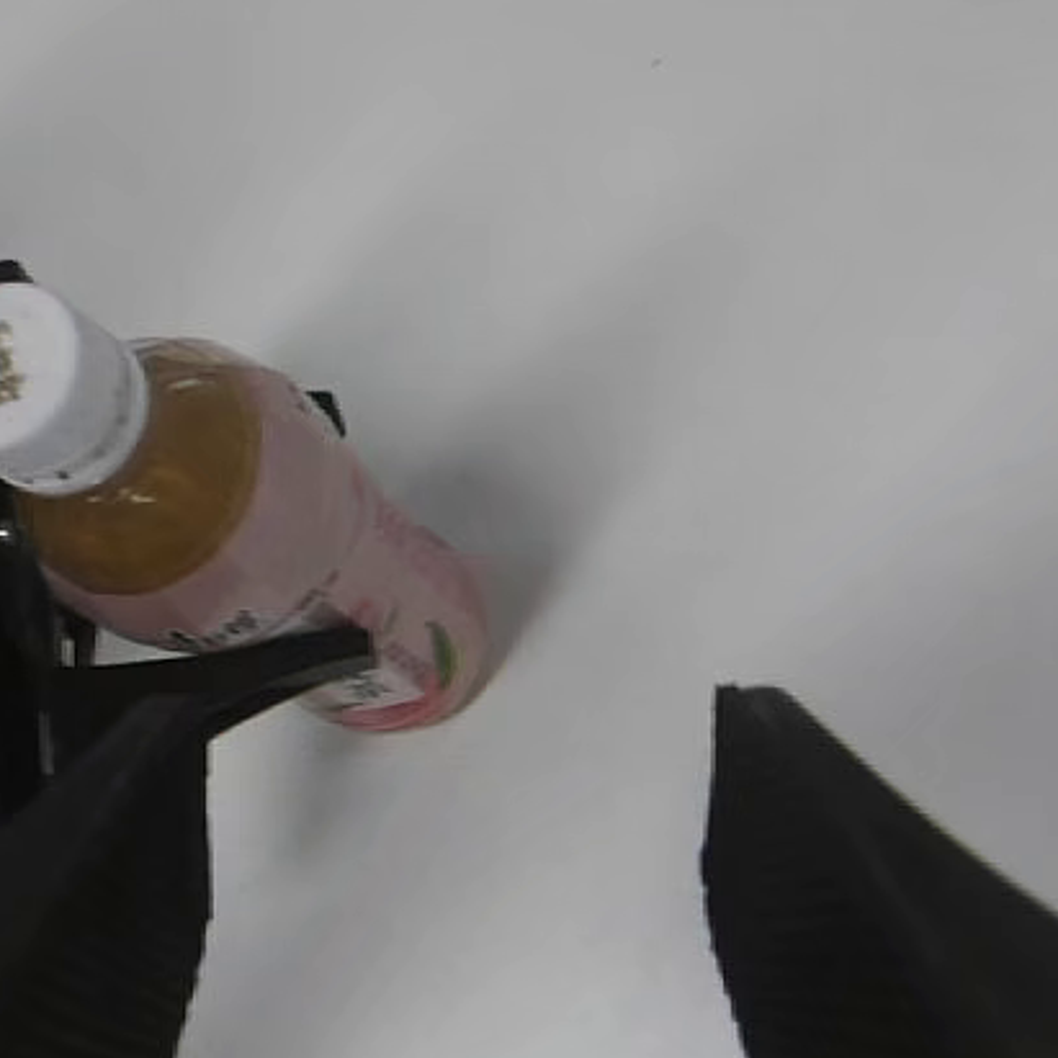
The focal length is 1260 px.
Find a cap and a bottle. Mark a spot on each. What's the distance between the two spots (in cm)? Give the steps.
Cap: at (29, 387), depth ≈ 19.6 cm
Bottle: at (199, 513), depth ≈ 22.5 cm
Difference across the image ≈ 2.8 cm
Depth difference = 22.5 − 19.6 = 2.9 cm
Straight-line distance = √(difference across the image² + depth difference²) = √(2.8² + 2.9²) = 4.0 cm
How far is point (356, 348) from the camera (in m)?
0.438
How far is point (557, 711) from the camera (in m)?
0.376
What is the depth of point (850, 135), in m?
0.419
